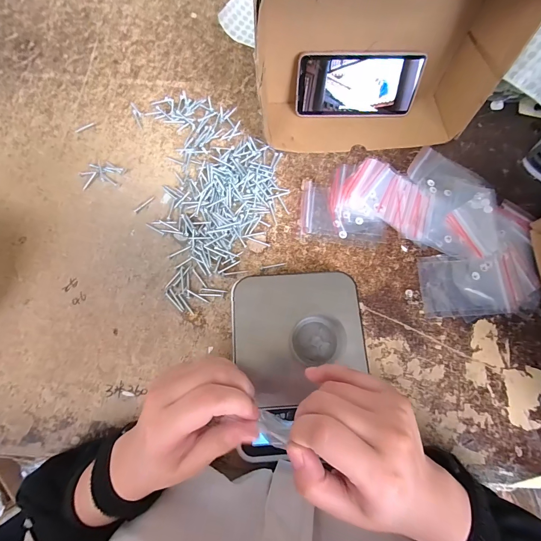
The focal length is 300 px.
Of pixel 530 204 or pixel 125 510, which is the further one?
pixel 530 204

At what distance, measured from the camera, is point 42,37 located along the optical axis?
1.596 feet

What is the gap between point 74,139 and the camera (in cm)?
43.2

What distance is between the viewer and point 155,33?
0.49m

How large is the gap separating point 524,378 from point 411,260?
0.598ft

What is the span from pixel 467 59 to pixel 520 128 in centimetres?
16.0

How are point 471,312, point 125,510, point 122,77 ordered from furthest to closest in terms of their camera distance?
1. point 122,77
2. point 471,312
3. point 125,510

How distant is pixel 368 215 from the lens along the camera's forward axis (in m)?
0.40

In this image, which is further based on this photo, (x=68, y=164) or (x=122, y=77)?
(x=122, y=77)

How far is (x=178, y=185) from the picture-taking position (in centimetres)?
41.4

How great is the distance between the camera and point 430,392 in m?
0.34

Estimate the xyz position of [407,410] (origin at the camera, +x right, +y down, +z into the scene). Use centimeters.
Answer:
(8.8, 9.0, 19.3)

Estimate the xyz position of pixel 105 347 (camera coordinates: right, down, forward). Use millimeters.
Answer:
(-194, 90, 353)

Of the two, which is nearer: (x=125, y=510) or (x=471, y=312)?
(x=125, y=510)

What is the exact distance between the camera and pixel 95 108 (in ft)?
1.47

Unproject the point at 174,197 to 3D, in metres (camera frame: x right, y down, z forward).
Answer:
(-0.130, -0.099, 0.408)

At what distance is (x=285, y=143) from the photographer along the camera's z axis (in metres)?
0.42

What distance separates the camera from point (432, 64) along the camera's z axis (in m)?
0.42

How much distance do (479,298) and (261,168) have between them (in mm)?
325

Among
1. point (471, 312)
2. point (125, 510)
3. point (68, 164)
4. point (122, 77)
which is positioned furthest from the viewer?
point (122, 77)

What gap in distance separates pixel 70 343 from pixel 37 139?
301mm

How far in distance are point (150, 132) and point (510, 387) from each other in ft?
1.88

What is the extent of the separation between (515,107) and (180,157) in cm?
51.1
